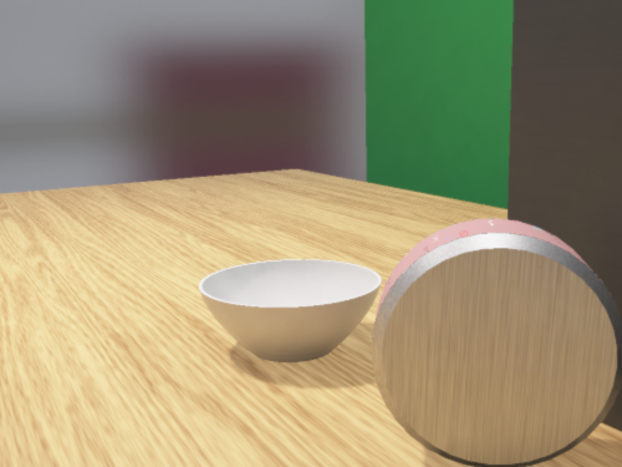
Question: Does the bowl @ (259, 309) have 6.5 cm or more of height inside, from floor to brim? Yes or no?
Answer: No.

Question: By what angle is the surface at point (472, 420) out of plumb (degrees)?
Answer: About 0°.

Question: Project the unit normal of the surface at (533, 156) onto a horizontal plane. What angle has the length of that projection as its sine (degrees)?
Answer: About 90°.

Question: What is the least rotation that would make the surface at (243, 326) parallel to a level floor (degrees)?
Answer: About 59°.

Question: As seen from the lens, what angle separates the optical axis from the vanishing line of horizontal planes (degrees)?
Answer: About 11°.

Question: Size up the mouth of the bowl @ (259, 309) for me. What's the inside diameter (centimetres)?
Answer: About 9.0 cm.

